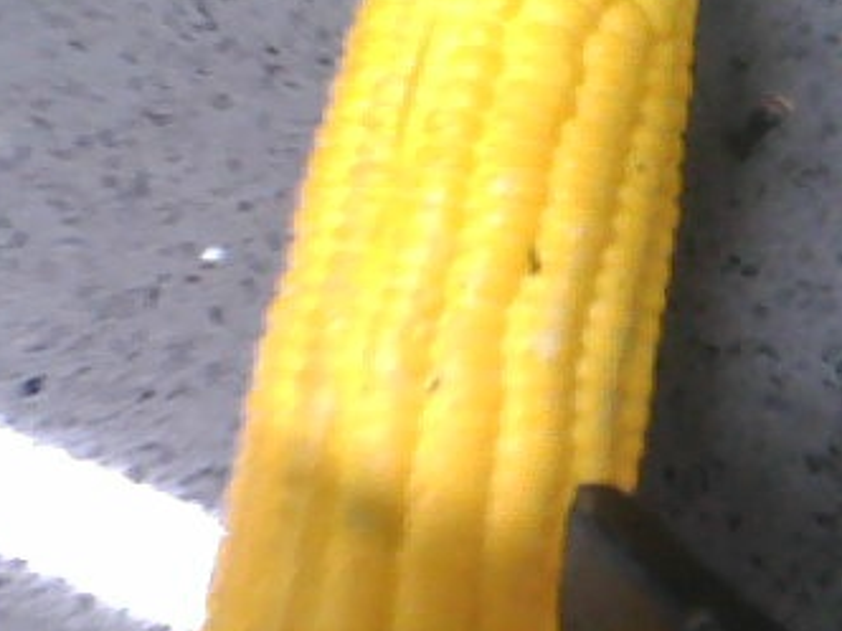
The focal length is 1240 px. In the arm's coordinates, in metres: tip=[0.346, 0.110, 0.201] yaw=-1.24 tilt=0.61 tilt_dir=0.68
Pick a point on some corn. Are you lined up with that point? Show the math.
Corn: at (480, 323)
Where the gripper would land if it went straight down: (334, 562)
Error right in the picture ≈ 0.019 m
Error up in the picture ≈ 0.028 m
Picture right, in the arm's axes = (cos(yaw), sin(yaw)) = (cos(-1.24), sin(-1.24)) = (0.325, -0.946)
Picture up, in the arm's axes = (-sin(yaw), cos(yaw)) = (0.946, 0.325)
Move = error right × picture right + error up × picture up = 0.019 × (0.325, -0.946) + 0.028 × (0.946, 0.325) = (0.033, -0.009) m
Goal = tip + move = (0.346, 0.110) + (0.033, -0.009) = (0.379, 0.101) m
Length of the move = √(0.033² + (-0.009)²) = 0.034 m
Lined up (within 0.02 m)? 0.034 ≥ 0.02, so no
